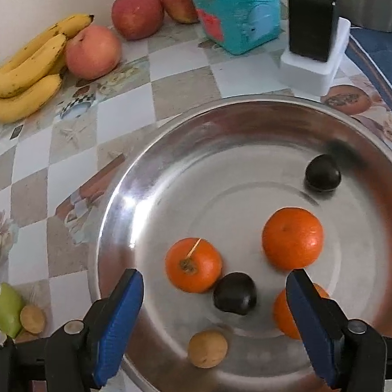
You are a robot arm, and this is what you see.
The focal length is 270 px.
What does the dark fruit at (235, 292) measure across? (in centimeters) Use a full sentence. The width across the dark fruit at (235, 292) works out to 2.9 cm.
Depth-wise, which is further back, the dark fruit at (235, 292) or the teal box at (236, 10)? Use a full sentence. In terms of distance to the camera, between the dark fruit at (235, 292) and the teal box at (236, 10) the larger belongs to the teal box.
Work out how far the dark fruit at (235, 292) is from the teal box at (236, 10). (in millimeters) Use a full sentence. Between the dark fruit at (235, 292) and the teal box at (236, 10), the distance is 241 mm.
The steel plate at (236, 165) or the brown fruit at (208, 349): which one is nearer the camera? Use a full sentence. Of the two, the steel plate at (236, 165) and the brown fruit at (208, 349), the one nearest the camera is the brown fruit.
